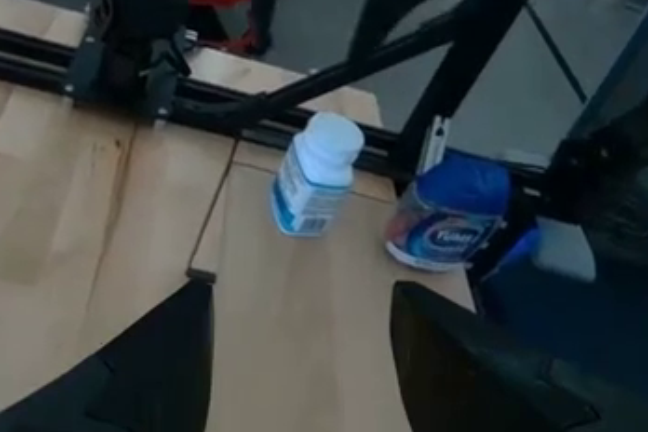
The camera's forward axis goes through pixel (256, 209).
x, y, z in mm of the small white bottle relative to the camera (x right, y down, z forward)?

(39, -16, 415)

